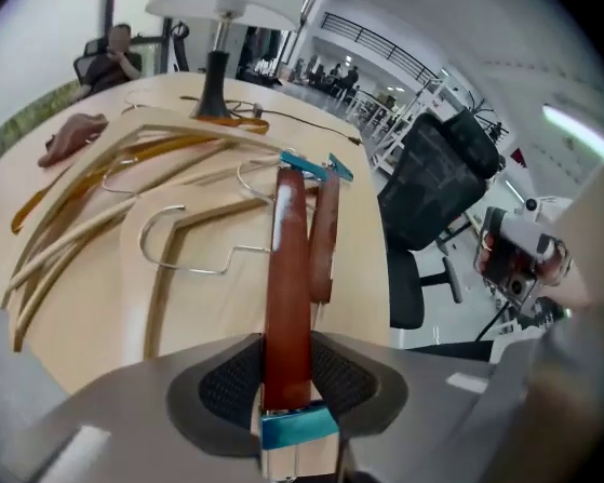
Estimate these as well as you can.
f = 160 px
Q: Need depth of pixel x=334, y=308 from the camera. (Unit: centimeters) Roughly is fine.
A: 15 centimeters
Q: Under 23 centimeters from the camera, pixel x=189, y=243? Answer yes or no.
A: Yes
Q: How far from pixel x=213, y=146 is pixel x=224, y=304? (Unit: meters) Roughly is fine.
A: 0.21 meters
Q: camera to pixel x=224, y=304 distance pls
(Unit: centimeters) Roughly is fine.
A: 11 centimeters
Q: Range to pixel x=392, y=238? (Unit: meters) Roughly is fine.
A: 0.83 meters
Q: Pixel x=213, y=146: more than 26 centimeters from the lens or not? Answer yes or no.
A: No
